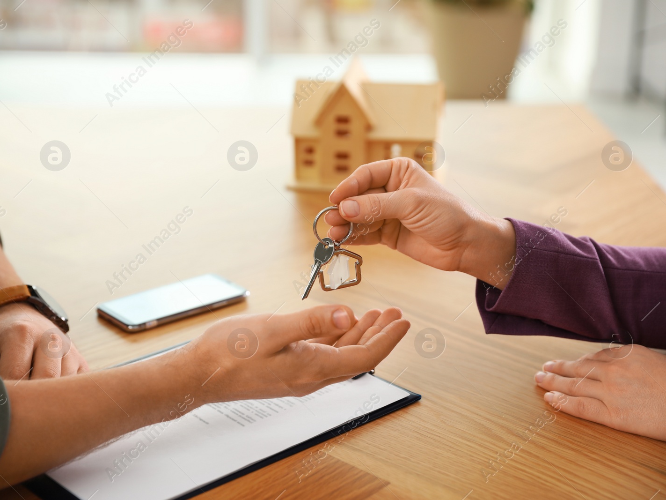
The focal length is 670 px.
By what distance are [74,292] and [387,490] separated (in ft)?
2.28

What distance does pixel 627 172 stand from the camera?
1.81 meters

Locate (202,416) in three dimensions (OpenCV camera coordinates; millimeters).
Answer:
(-156, 199, 806)

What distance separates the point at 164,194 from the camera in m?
1.61

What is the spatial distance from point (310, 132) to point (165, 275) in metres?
0.58

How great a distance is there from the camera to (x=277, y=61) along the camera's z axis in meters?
4.82

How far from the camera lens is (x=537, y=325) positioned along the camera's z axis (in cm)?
96

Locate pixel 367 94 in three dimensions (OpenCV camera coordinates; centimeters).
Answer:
(8, -38, 165)

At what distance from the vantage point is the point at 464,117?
7.46ft

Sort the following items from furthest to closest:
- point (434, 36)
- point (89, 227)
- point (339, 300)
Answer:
point (434, 36), point (89, 227), point (339, 300)

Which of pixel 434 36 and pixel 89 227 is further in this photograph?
pixel 434 36

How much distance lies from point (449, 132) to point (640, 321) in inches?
49.1

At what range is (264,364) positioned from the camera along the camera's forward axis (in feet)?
2.43

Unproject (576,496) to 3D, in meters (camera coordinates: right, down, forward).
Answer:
(0.25, 0.25, 0.69)

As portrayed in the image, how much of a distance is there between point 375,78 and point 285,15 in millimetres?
924

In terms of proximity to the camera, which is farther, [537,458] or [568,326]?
[568,326]

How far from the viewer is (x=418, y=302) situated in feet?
3.68

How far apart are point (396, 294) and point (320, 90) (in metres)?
0.69

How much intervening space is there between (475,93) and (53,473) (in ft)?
12.3

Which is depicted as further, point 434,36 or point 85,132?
point 434,36

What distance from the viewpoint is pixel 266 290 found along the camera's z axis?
1155mm

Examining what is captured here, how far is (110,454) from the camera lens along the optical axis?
74 centimetres

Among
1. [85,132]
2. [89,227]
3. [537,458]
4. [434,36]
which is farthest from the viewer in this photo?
[434,36]
